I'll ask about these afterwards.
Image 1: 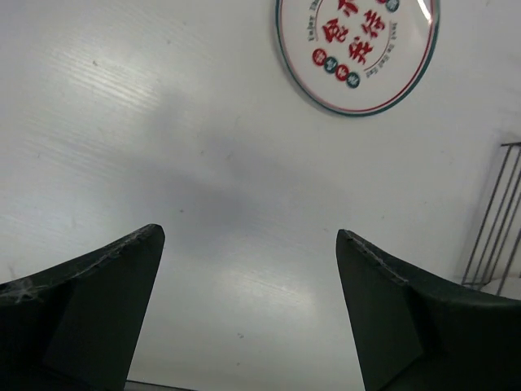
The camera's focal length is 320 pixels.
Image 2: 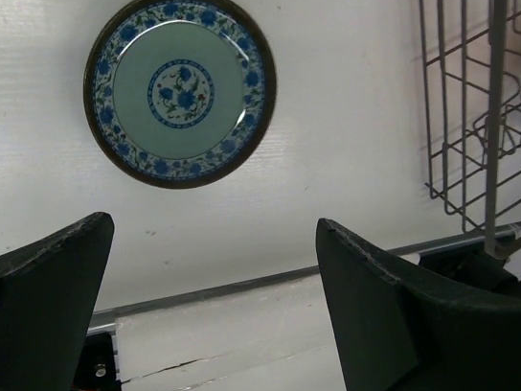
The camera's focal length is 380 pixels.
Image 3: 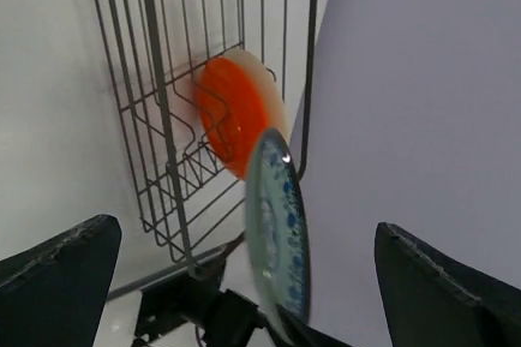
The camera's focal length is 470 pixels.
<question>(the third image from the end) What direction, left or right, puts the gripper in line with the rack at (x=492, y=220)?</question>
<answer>right</answer>
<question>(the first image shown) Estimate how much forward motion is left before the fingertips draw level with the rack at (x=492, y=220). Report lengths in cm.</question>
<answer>17.9 centimeters</answer>
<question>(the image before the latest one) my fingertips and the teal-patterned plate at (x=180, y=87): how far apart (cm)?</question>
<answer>17.4 centimeters</answer>
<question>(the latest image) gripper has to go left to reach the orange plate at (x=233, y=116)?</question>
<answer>yes</answer>
